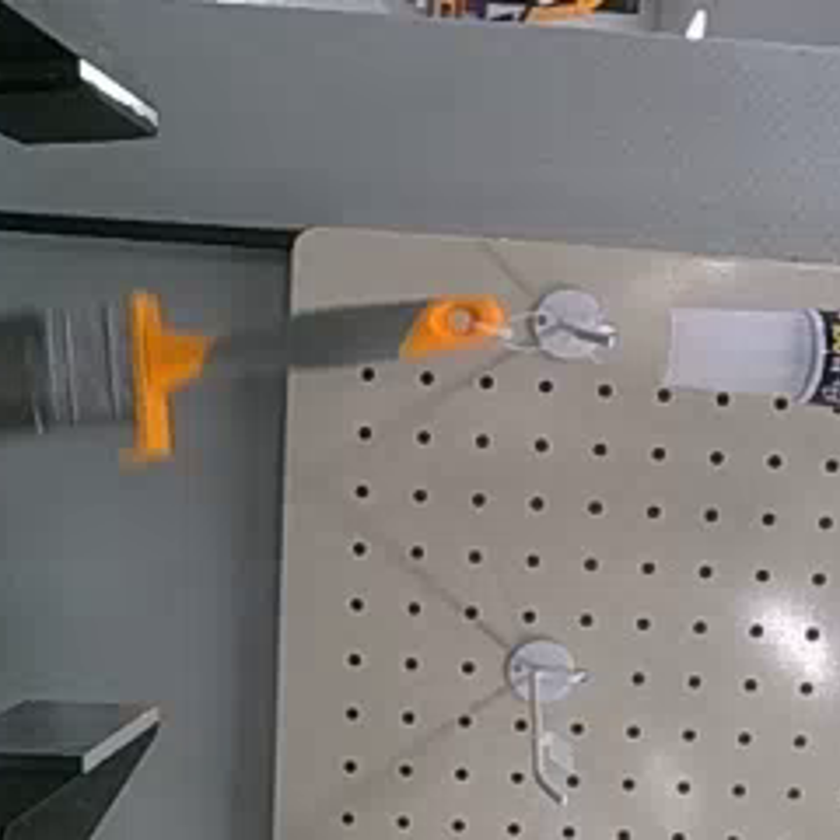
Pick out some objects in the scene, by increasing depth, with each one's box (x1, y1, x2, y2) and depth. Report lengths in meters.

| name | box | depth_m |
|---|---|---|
| metal pegboard hook | [500, 287, 620, 360] | 0.322 |
| metal pegboard hook | [508, 640, 588, 805] | 0.381 |

